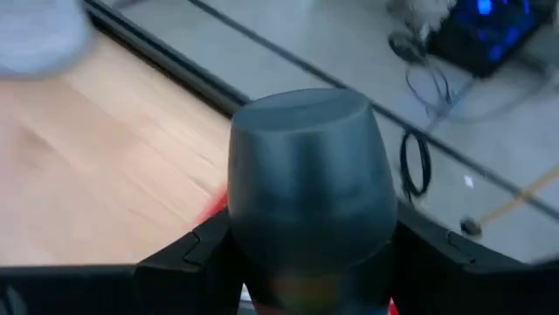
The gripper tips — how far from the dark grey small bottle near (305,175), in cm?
4.5 cm
